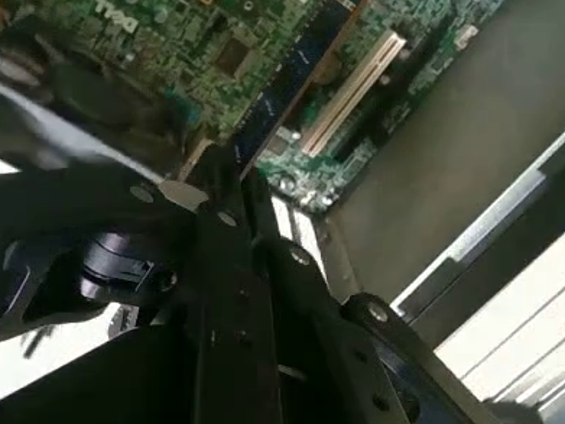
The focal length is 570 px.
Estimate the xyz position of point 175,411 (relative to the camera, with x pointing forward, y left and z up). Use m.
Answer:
(0.074, 0.014, -0.026)

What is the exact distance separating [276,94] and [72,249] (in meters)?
0.07

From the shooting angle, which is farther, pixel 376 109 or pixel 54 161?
pixel 376 109

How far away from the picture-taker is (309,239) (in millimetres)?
369

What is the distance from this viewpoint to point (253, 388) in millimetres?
75

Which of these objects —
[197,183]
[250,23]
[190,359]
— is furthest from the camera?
[250,23]

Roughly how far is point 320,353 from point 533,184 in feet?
0.52

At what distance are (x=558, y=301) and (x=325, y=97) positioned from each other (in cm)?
25.9

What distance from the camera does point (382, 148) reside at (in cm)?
37.7

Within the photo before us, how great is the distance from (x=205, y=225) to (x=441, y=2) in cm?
27.7

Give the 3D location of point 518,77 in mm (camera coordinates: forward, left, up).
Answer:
(299, -116, 67)

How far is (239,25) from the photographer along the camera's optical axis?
1.084 feet

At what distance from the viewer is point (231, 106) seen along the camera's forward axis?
35.4 cm

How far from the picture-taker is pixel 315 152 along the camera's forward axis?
1.176 ft

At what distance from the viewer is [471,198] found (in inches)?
11.12

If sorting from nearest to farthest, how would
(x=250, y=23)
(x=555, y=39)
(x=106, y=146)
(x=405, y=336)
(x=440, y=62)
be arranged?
(x=405, y=336)
(x=106, y=146)
(x=555, y=39)
(x=250, y=23)
(x=440, y=62)

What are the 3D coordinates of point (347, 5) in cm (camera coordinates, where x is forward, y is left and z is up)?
(14.3, -1.6, 5.1)

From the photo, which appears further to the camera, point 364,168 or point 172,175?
point 364,168

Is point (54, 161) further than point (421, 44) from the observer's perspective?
No

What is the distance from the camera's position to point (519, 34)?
0.32 m

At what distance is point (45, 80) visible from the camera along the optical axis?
0.23 meters

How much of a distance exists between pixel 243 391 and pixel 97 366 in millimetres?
19

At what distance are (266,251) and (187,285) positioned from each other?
30 mm
